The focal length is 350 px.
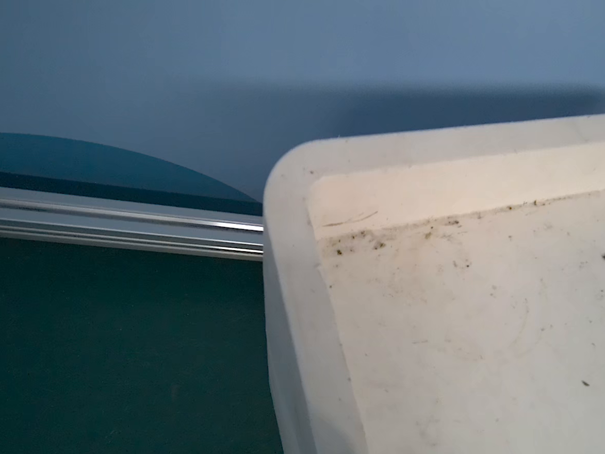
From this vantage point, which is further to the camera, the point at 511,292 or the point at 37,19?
the point at 37,19

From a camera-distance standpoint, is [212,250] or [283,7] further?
[212,250]

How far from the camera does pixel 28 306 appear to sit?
36.8 centimetres

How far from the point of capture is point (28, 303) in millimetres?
369

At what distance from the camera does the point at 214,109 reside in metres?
0.294

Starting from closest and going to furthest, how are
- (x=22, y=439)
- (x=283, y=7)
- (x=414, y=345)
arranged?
(x=414, y=345)
(x=283, y=7)
(x=22, y=439)

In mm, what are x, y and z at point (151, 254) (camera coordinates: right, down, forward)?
(-161, 31, 402)

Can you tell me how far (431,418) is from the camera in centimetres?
10.7

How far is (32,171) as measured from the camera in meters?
0.367

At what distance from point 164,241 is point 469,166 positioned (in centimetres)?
28.7

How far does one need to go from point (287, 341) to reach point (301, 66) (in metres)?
0.207

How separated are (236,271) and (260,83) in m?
0.195

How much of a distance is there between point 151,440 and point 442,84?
37.1 cm

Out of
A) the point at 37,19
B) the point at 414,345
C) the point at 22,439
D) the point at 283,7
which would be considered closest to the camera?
the point at 414,345

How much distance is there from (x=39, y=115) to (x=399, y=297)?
0.323 meters

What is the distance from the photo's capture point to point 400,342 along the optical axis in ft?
0.389

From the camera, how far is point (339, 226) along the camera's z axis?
0.134 m

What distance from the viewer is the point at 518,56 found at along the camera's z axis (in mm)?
233

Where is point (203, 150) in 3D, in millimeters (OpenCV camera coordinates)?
(-83, -60, 330)

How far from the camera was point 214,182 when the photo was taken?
0.360 m

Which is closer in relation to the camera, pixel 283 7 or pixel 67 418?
pixel 283 7

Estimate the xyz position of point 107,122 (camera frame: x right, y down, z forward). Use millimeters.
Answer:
(-153, -75, 315)

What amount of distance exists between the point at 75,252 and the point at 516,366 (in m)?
0.423
